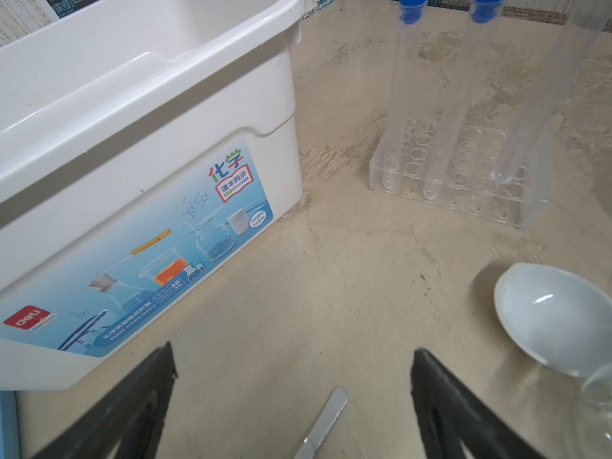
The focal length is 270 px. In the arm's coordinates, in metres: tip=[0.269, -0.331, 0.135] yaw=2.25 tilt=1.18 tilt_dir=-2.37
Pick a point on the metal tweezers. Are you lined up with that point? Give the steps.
Metal tweezers: at (324, 423)
Where the gripper would land if lowered straight down: (326, 408)
Offset right in the image ≈ -0.003 m
Offset up in the image ≈ -0.008 m
Image right, in the arm's axes = (cos(yaw), sin(yaw)) = (cos(2.25), sin(2.25)) = (-0.628, 0.778)
Image up, in the arm's axes = (-sin(yaw), cos(yaw)) = (-0.778, -0.628)
Move = offset right × image right + offset up × image up = -0.003 × (-0.628, 0.778) + (-0.008) × (-0.778, -0.628) = (0.008, 0.003) m
Target = tip + move = (0.269, -0.331) + (0.008, 0.003) = (0.277, -0.328) m
Distance to move = √(0.008² + 0.003²) = 0.009 m
Lined up (within 0.02 m)? 0.009 < 0.02, so yes
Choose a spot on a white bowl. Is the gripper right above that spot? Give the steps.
White bowl: at (559, 315)
Where the gripper would land if lowered straight down: (326, 408)
Offset right in the image ≈ 0.159 m
Offset up in the image ≈ 0.040 m
Image right, in the arm's axes = (cos(yaw), sin(yaw)) = (cos(2.25), sin(2.25)) = (-0.628, 0.778)
Image up, in the arm's axes = (-sin(yaw), cos(yaw)) = (-0.778, -0.628)
Move = offset right × image right + offset up × image up = 0.159 × (-0.628, 0.778) + 0.040 × (-0.778, -0.628) = (-0.131, 0.099) m
Target = tip + move = (0.269, -0.331) + (-0.131, 0.099) = (0.138, -0.232) m
Distance to move = √((-0.131)² + 0.099²) = 0.164 m
Lined up (within 0.02 m)? 0.164 ≥ 0.02, so no
